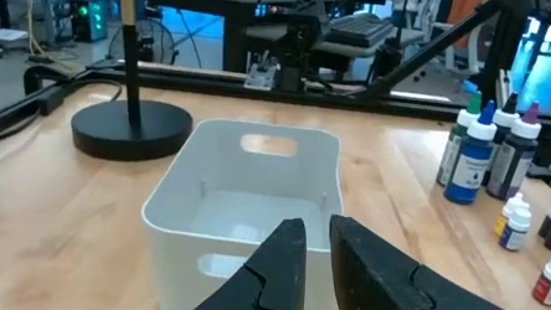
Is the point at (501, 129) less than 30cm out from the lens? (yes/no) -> no
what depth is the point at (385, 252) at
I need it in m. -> 0.081m
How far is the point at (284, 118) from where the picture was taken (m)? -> 0.668m
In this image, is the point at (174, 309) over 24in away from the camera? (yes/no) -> no
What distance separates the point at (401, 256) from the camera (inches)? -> 3.1in
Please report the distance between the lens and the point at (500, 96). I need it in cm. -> 68.6cm
